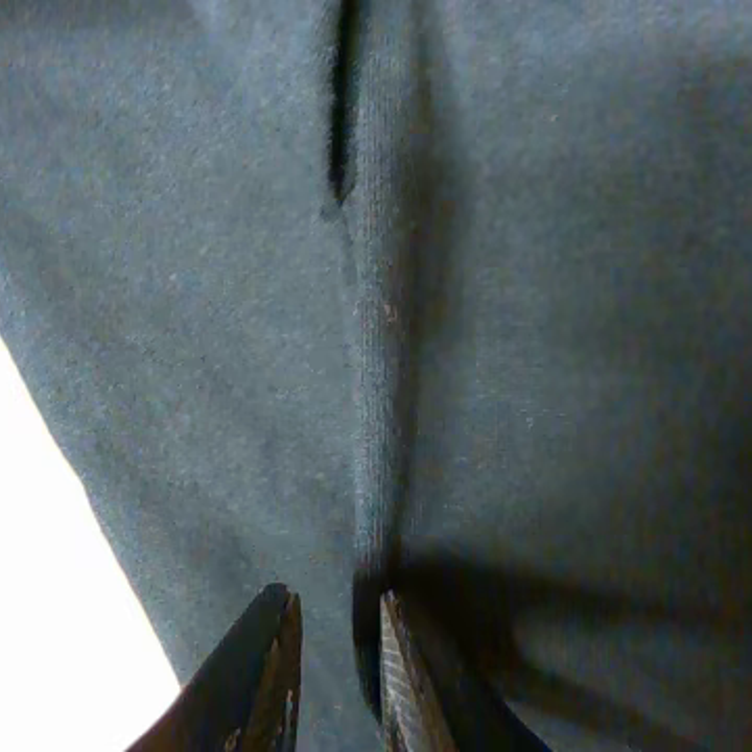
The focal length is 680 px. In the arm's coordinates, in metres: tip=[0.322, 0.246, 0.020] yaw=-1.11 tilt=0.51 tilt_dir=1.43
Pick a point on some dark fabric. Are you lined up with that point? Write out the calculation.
Dark fabric: pixel (673, 191)
Where the gripper would land: (379, 574)
Gap right in the image ~ 0.038 m
Gap up in the image ~ 0.059 m
Image right, in the arm's axes = (cos(yaw), sin(yaw)) = (cos(-1.11), sin(-1.11)) = (0.445, -0.896)
Image up, in the arm's axes = (-sin(yaw), cos(yaw)) = (0.896, 0.445)
Move = gap right * image right + gap up * image up = 0.038 * (0.445, -0.896) + 0.059 * (0.896, 0.445) = (0.070, -0.008) m
Goal = tip + move = (0.322, 0.246) + (0.070, -0.008) = (0.392, 0.238) m
Length of the move = sqrt(0.070**2 + (-0.008)**2) = 0.070 m
Lined up (within 0.02 m)? 0.070 >= 0.02, so no
